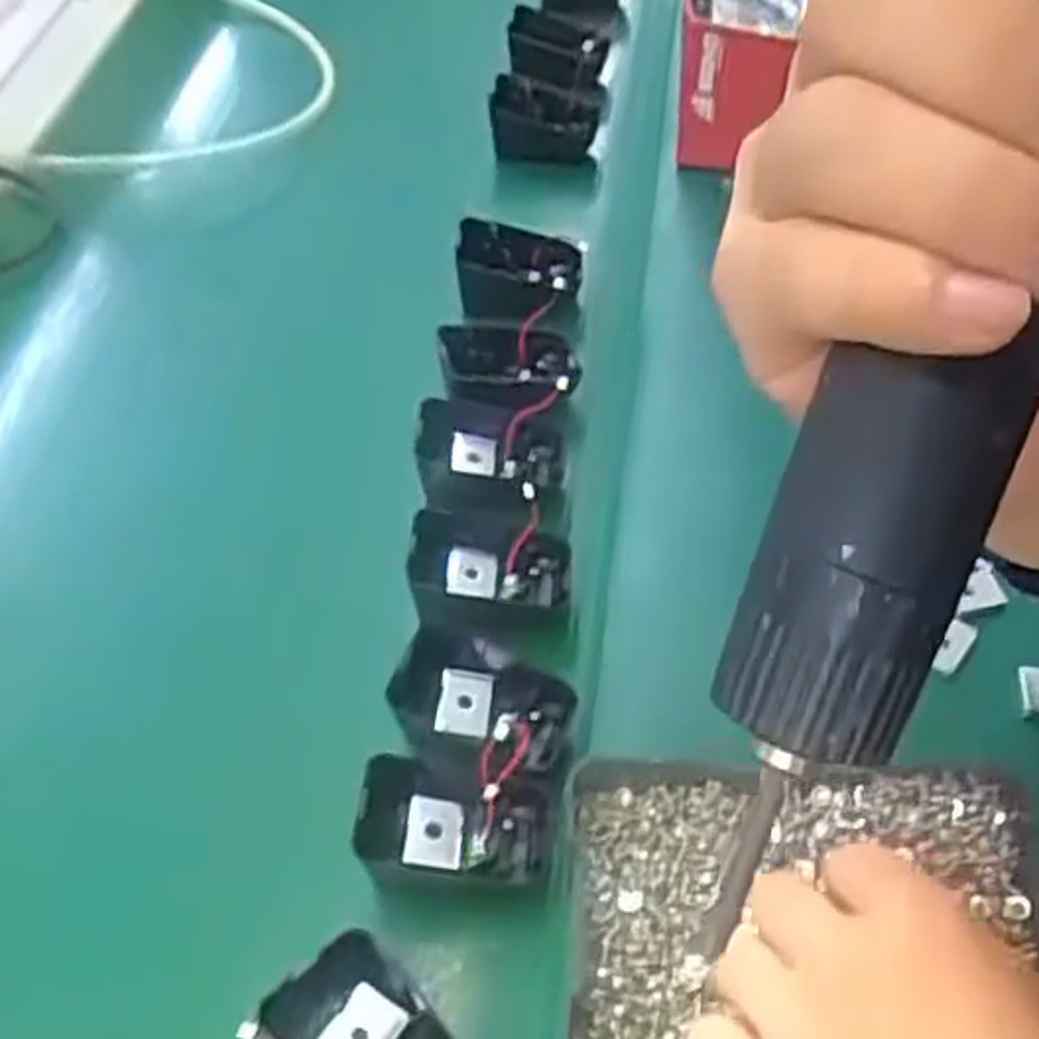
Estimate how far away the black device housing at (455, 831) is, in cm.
42.3
